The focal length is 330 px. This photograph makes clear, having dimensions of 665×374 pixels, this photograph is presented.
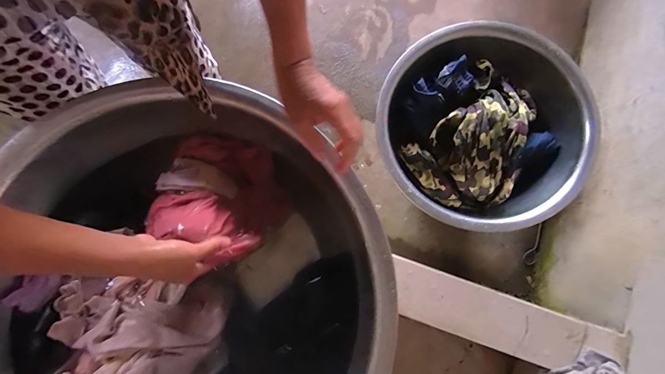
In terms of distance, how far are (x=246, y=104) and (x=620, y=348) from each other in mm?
804

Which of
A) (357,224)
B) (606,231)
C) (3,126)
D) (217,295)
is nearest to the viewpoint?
(357,224)

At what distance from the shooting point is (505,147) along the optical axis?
2.095 feet

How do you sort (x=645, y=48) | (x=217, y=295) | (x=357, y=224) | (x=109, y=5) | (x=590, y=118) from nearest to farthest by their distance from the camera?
(x=109, y=5) → (x=357, y=224) → (x=217, y=295) → (x=590, y=118) → (x=645, y=48)

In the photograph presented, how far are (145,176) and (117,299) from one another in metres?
0.211

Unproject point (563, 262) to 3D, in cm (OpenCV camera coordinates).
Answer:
(63.7, 20.9, 90.2)

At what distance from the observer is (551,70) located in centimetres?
69.0

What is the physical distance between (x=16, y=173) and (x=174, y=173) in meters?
0.221

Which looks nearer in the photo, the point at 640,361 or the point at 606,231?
the point at 640,361

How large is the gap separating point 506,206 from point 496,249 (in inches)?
14.06

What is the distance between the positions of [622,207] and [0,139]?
1928mm

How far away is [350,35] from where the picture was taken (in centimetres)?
115.7

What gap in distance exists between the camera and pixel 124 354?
20.46 inches

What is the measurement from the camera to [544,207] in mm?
609

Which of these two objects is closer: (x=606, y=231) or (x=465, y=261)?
(x=606, y=231)

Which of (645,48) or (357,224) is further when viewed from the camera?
(645,48)

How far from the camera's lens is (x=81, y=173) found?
1.793 feet

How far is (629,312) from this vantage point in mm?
679

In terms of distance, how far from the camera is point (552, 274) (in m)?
0.919

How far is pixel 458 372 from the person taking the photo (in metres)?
0.829

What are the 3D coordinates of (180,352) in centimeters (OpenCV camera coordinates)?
(-24.5, 26.7, 52.9)

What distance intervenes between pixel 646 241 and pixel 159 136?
983mm

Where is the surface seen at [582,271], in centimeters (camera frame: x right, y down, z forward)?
(63.2, 21.3, 82.8)
